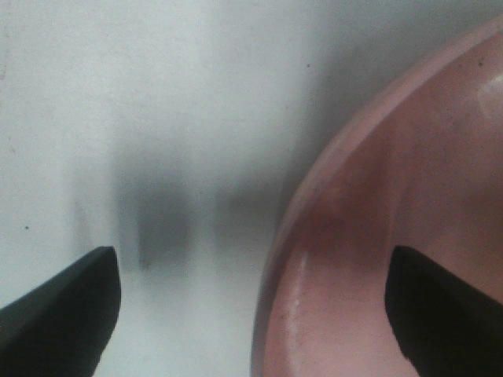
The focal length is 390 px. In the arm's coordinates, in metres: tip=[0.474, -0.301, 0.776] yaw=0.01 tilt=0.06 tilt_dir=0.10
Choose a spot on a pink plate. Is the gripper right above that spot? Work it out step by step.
Pink plate: at (314, 205)
Spot straight below the gripper: (248, 249)
Offset right in the picture ≈ 0.021 m
Offset up in the picture ≈ 0.019 m
Picture right, in the arm's axes = (cos(yaw), sin(yaw)) = (cos(0.01), sin(0.01)) = (1.000, 0.010)
Picture up, in the arm's axes = (-sin(yaw), cos(yaw)) = (-0.010, 1.000)
Move = offset right · picture right + offset up · picture up = 0.021 · (1.000, 0.010) + 0.019 · (-0.010, 1.000) = (0.021, 0.019) m
Goal = tip + move = (0.474, -0.301) + (0.021, 0.019) = (0.495, -0.282) m
Length of the move = √(0.021² + 0.019²) = 0.028 m
Lined up (within 0.02 m)? 0.028 ≥ 0.02, so no
